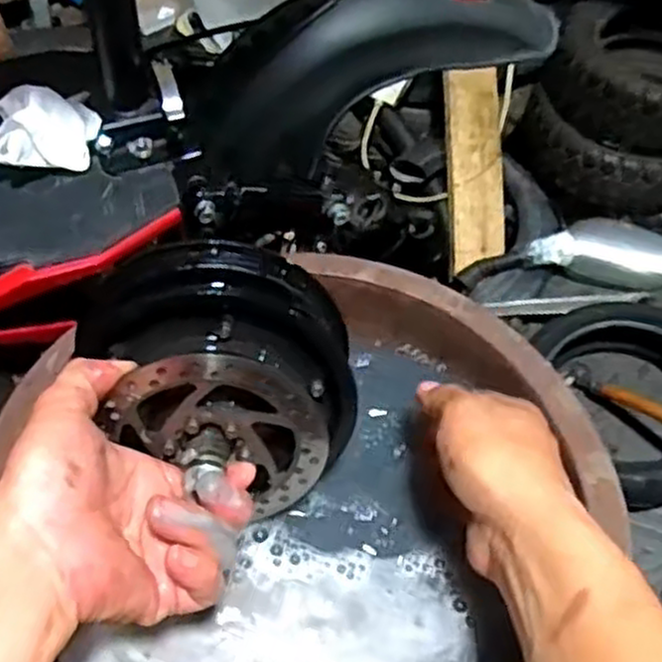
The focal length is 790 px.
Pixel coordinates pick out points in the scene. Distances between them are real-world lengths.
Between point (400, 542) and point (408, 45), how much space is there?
34.9cm

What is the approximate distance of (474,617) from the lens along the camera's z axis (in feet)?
1.59

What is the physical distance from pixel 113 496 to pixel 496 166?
0.83 metres

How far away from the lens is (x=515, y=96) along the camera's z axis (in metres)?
1.17

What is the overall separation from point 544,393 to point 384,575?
0.15 m

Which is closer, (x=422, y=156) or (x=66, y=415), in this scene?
(x=66, y=415)

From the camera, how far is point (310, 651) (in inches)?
18.34

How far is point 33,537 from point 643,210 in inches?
38.44

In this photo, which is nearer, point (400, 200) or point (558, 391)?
point (558, 391)

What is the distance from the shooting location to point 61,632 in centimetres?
32.7

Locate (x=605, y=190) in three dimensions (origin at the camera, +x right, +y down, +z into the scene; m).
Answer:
(0.349, -0.180, 1.094)

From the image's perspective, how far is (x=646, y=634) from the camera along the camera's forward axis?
13.32 inches

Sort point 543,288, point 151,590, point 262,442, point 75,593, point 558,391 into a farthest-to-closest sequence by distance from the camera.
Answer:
1. point 543,288
2. point 558,391
3. point 262,442
4. point 151,590
5. point 75,593

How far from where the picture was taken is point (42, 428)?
35.8 centimetres

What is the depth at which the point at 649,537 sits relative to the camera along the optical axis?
3.016 feet

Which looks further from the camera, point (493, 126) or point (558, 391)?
point (493, 126)

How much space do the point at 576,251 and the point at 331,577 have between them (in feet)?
2.20

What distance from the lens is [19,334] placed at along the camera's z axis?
1.855ft

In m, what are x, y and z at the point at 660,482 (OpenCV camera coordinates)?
(0.335, 0.159, 0.869)

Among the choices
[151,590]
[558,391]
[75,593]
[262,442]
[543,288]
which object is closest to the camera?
[75,593]

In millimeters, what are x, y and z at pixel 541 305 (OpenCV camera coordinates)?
(254, -30, 1026)

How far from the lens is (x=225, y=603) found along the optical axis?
18.66 inches

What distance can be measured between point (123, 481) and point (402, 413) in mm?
234
